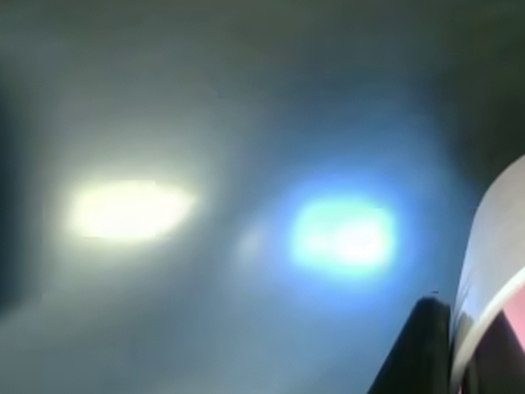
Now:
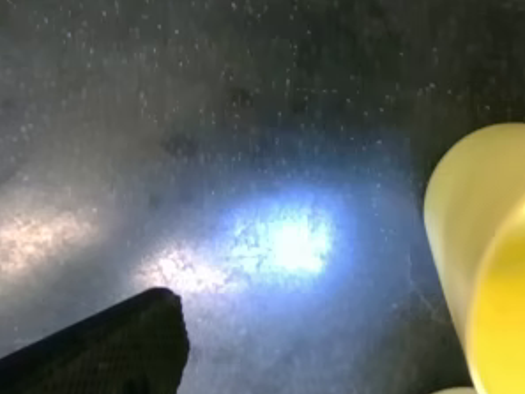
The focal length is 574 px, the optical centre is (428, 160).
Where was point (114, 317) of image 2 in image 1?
on the gripper
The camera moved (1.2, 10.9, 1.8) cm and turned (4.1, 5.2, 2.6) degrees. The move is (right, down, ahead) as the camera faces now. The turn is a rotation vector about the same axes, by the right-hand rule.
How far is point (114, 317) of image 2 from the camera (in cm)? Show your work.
Same point in image 1: it moves with the camera, so can't triangulate
Depth ~ 8.5 cm
